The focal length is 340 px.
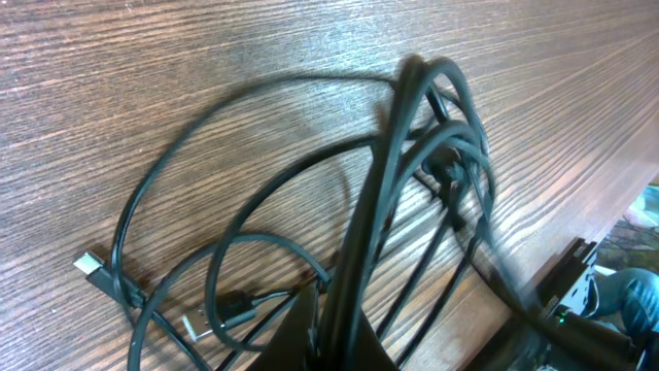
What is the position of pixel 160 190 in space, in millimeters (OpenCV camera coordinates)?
(-66, 1, 128)

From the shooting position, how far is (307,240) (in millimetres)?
175

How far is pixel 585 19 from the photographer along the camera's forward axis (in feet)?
1.024

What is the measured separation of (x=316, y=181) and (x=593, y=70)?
358mm

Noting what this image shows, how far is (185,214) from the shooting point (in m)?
0.136

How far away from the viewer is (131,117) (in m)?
0.118

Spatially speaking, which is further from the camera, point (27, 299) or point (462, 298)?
point (462, 298)

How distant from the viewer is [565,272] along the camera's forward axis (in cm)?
39.3

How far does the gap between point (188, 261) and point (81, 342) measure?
0.151ft

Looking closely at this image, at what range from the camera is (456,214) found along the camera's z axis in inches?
9.96

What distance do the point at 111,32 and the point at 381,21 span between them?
0.123 metres

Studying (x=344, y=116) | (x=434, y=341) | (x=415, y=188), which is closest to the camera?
(x=344, y=116)

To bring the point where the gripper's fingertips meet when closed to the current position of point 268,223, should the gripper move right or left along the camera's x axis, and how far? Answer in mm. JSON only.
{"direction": "left", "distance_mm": 29}

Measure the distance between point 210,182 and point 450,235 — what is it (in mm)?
186

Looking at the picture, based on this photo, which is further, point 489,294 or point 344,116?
point 489,294

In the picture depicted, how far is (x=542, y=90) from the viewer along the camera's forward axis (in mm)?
292

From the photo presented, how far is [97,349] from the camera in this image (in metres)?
0.127

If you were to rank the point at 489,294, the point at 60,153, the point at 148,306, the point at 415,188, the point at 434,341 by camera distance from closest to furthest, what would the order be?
the point at 60,153 < the point at 148,306 < the point at 415,188 < the point at 434,341 < the point at 489,294

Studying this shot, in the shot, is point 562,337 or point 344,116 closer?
point 344,116

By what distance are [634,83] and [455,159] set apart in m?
0.394

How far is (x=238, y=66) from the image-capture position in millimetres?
136

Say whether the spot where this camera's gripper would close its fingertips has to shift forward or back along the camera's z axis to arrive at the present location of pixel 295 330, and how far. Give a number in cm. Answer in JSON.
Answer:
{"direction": "back", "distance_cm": 2.8}

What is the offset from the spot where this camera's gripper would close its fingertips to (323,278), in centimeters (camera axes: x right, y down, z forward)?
(-0.3, 1.7, 8.9)

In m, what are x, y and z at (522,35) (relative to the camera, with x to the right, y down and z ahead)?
(0.148, -0.116, 0.255)

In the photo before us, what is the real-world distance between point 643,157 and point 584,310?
31.7cm

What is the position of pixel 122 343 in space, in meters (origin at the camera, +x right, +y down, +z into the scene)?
(-0.083, 0.063, 0.132)

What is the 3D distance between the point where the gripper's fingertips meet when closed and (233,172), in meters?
0.075
